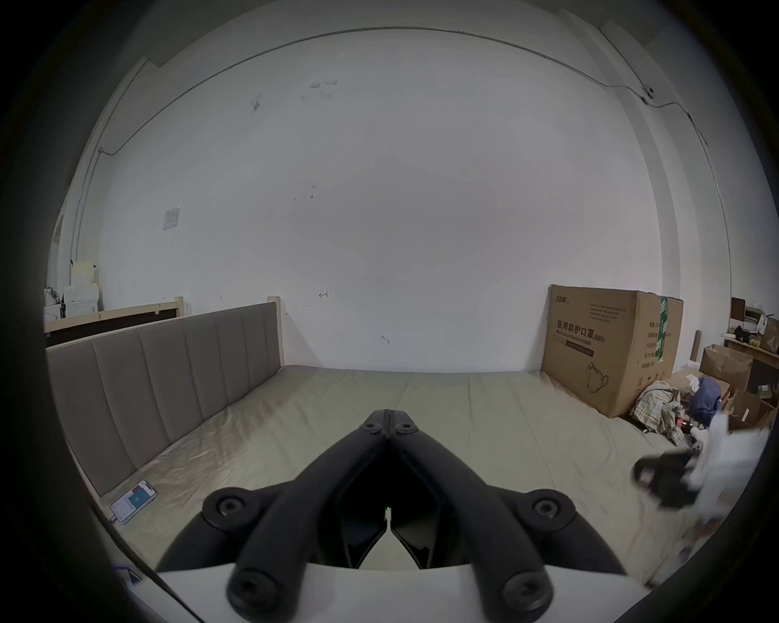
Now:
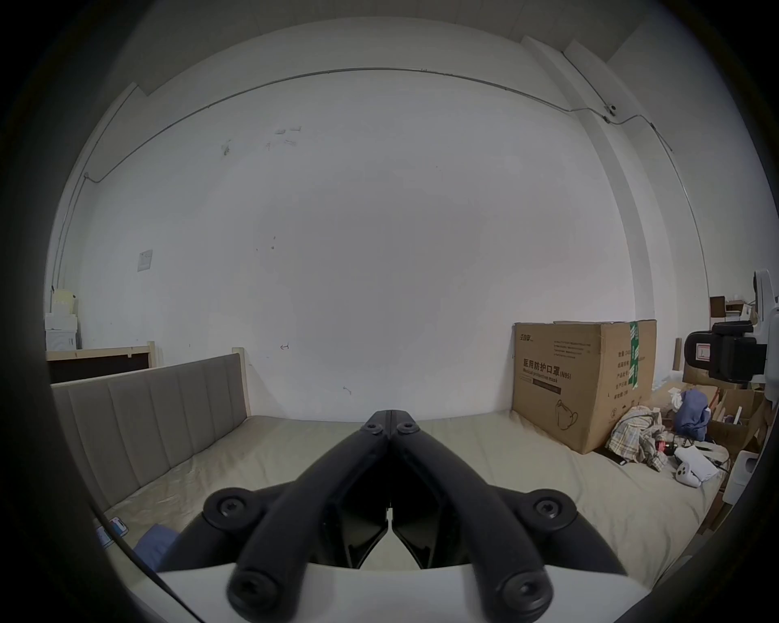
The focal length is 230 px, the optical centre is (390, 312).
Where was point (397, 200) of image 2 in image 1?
[441, 153]
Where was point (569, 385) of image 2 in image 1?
[602, 348]
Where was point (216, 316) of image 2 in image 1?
[250, 266]
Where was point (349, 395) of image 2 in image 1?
[387, 344]
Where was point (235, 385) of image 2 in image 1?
[271, 334]
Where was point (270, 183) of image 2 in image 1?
[306, 134]
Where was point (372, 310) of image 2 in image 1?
[415, 259]
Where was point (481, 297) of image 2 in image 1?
[521, 255]
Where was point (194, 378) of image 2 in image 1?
[232, 325]
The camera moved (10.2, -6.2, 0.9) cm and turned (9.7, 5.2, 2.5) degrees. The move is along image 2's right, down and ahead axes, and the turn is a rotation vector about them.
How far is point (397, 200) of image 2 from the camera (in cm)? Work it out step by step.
In image 1: (441, 153)
Lens distortion: too large to triangulate
Depth ≈ 118.6 cm
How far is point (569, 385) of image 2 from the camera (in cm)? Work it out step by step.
In image 1: (602, 348)
Lens distortion: too large to triangulate
Depth ≈ 71.3 cm
